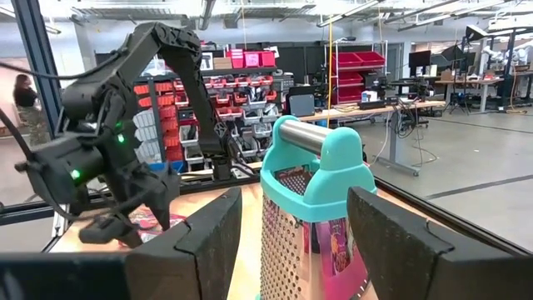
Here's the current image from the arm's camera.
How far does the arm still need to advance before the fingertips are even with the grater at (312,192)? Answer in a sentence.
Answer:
For the fingertips to be even with the grater at (312,192), the arm must advance 86 mm.
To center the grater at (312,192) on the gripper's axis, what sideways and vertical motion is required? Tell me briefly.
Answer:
It's 24 mm right and 45 mm down.
